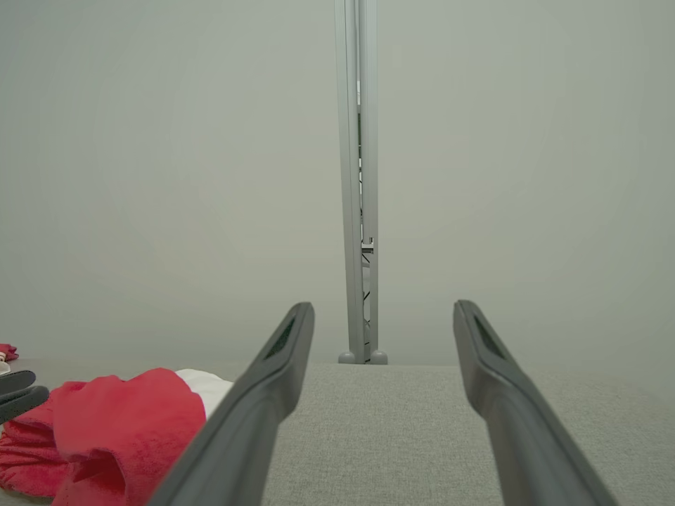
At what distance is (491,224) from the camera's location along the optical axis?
65.5cm

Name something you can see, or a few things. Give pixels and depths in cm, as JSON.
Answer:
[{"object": "garment", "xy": [119, 415], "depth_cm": 26.8}]

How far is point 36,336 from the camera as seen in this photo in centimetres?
89.6

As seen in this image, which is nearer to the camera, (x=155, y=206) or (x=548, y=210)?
(x=548, y=210)

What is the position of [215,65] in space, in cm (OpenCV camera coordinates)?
(-22.4, -34.6, 66.8)

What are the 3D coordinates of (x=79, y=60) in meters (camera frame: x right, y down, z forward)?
(-0.494, -0.369, 0.706)

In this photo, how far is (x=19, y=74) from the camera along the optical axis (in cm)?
73.2

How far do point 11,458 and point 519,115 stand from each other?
2.577 feet

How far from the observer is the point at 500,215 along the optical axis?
648mm

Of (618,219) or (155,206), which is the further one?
(155,206)

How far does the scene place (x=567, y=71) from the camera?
56.7cm

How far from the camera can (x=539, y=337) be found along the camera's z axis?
688 millimetres

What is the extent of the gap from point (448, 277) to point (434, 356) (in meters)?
0.19

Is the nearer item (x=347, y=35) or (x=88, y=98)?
(x=347, y=35)

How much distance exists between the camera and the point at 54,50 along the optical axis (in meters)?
0.71

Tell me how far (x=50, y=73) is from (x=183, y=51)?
28.5cm

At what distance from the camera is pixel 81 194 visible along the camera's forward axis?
78.3cm

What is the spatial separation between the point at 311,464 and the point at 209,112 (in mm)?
638
